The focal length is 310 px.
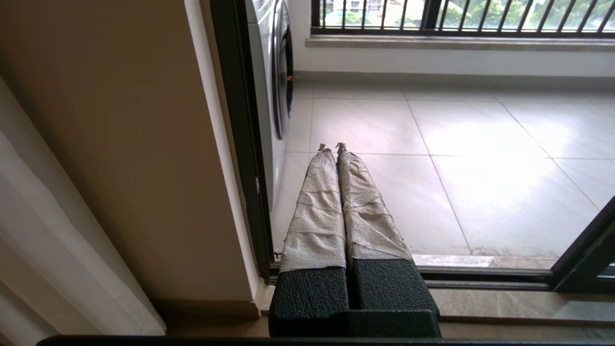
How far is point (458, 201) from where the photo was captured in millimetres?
1433

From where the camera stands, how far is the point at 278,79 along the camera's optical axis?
113.2 cm

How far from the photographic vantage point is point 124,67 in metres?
0.482

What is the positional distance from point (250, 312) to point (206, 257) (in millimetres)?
295

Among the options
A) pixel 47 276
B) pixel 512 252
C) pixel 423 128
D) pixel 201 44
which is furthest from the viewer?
pixel 423 128

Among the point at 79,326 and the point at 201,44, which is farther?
the point at 79,326

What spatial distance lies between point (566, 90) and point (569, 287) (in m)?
1.836

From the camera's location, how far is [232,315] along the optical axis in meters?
1.033

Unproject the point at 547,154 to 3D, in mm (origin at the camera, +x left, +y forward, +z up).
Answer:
(-1318, 1695, 118)

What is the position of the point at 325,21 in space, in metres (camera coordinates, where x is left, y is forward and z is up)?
(-0.136, 2.332, 1.157)

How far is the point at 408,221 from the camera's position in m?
1.344

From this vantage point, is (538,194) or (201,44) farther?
(538,194)

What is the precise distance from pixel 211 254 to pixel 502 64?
2424 millimetres

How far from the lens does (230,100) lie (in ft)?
1.980

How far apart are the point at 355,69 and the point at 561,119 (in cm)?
136.6

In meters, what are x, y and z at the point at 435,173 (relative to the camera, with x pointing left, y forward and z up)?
(-0.651, 1.588, 0.017)

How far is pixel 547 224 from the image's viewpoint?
1.328m

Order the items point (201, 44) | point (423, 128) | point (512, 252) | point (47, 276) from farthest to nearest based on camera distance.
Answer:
point (423, 128) → point (512, 252) → point (47, 276) → point (201, 44)

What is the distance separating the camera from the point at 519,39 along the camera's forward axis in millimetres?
2229

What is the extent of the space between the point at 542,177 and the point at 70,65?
1895mm

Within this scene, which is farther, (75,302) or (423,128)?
(423,128)

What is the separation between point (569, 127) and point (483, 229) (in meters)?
1.159

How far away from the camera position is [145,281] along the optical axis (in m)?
0.953
